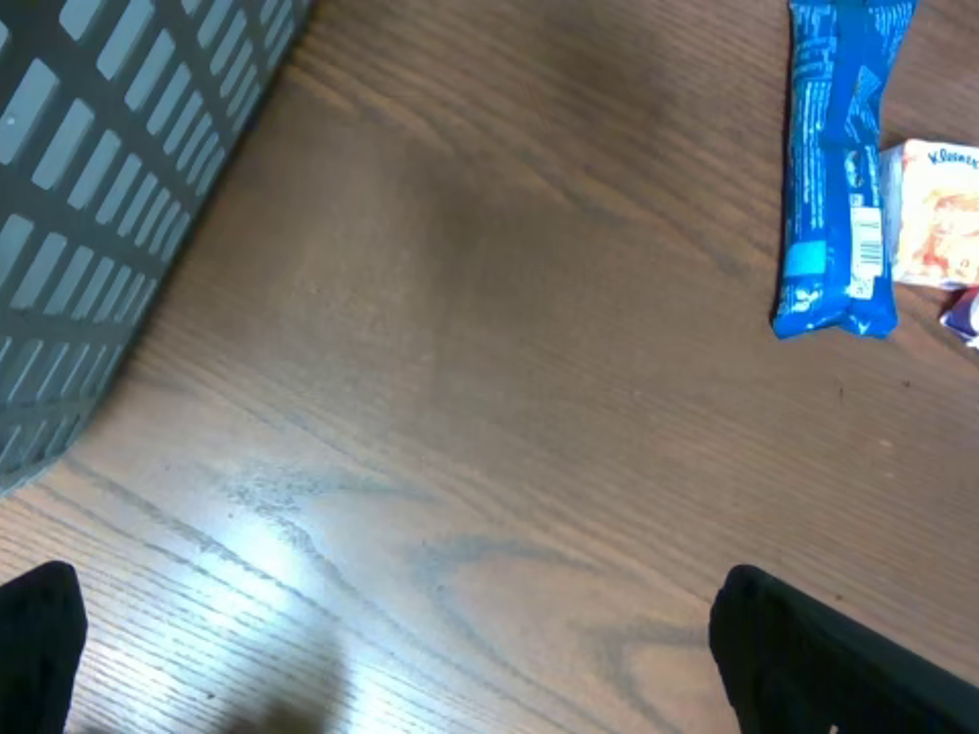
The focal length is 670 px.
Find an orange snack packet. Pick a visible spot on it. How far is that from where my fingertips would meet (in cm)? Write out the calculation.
Where the fingertips would meet: at (387, 603), depth ≈ 9.5 cm
Orange snack packet: at (935, 176), depth ≈ 35.2 cm
Forward = object depth - fingertip depth = 35.2 - 9.5 = 25.7 cm
Right of the fingertips ≈ 29.2 cm
Down from the fingertips ≈ -13.7 cm
Total distance = sqrt(forward^2 + right^2 + down^2) = sqrt(25.7^2 + 29.2^2 + (-13.7)^2) = 41.2 cm
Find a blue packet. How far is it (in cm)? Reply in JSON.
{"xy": [849, 31], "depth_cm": 35.8}
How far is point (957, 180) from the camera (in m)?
0.35
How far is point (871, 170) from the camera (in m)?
0.35
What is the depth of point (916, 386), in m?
0.38
